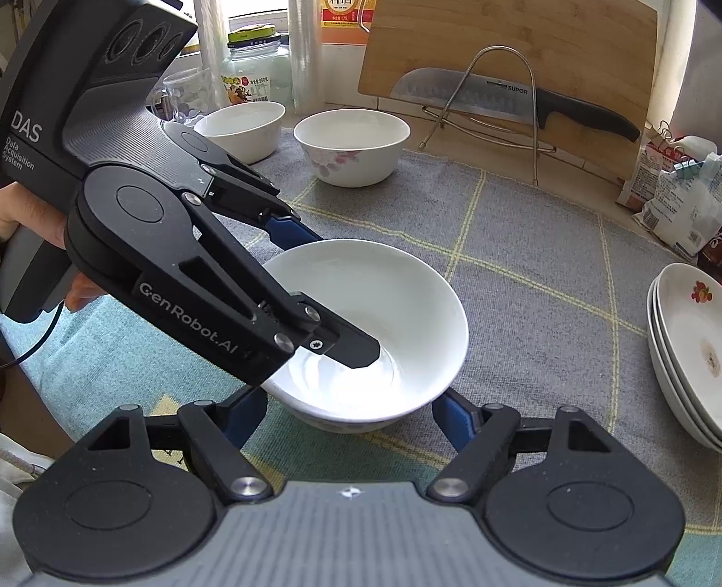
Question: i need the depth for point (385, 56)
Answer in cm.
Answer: 35.2 cm

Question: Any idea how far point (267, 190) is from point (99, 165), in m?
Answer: 0.111 m

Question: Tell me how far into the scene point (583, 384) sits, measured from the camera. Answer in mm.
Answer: 191 mm

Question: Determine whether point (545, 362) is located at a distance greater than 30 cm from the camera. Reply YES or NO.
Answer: NO

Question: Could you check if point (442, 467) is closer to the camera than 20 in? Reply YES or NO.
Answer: YES

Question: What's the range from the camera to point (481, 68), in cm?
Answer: 31.6 cm

